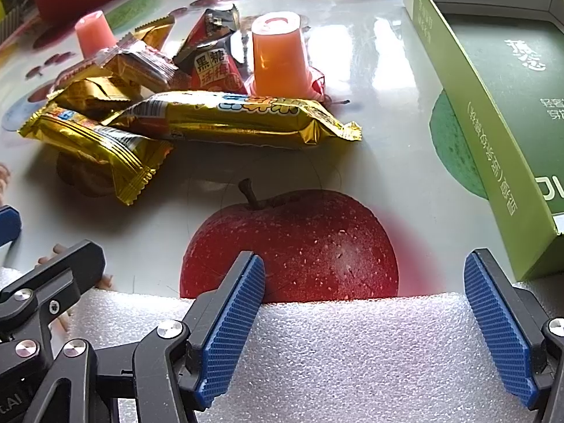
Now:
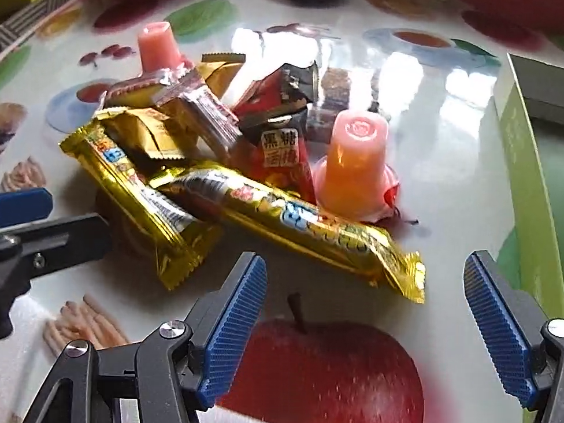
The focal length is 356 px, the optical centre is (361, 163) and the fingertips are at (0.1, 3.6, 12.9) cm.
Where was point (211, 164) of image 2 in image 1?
[154, 95]
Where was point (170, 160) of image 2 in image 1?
[117, 102]
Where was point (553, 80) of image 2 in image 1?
out of view
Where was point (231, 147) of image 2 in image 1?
[170, 80]
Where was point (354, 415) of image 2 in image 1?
[324, 276]
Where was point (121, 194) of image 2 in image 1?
[77, 139]
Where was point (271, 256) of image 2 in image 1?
[218, 155]
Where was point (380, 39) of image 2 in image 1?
out of view
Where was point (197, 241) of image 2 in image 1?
[149, 158]
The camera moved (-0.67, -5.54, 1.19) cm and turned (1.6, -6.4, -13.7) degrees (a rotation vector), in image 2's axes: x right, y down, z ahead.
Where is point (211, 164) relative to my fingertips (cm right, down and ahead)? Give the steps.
Same point in image 1: (154, 95)
Lens distortion: too large to triangulate
Estimated depth ~ 16.6 cm
Right of the camera ~ -7.5 cm
Down from the camera ~ 0.1 cm
Offset = (right, down, depth) - fingertips = (-7.5, 0.1, 16.6) - (0.1, 3.6, 12.9) = (-7.6, -3.5, 3.7) cm
Between the fingers? no
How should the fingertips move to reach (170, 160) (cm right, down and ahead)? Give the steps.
Same point in image 1: (117, 102)
Lens distortion: too large to triangulate
Estimated depth ~ 16.2 cm
Right of the camera ~ -9.7 cm
Down from the camera ~ -0.2 cm
Offset = (right, down, depth) - fingertips = (-9.7, -0.2, 16.2) - (0.1, 3.6, 12.9) = (-9.8, -3.8, 3.3) cm
Between the fingers? no
